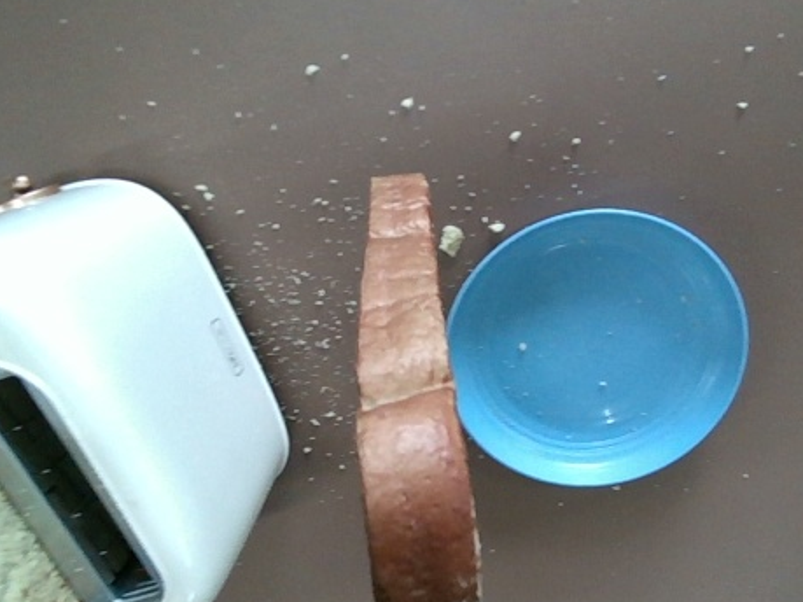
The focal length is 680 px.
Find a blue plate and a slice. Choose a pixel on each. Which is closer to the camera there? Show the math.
Blue plate: at (599, 331), depth ~ 45.1 cm
Slice: at (424, 546), depth ~ 11.0 cm
Depths: 11.0 < 45.1
Closer: slice
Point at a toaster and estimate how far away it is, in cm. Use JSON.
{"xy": [77, 340], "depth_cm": 29.3}
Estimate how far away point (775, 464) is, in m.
0.50
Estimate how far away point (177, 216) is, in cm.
40.5
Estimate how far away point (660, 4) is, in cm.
37.9
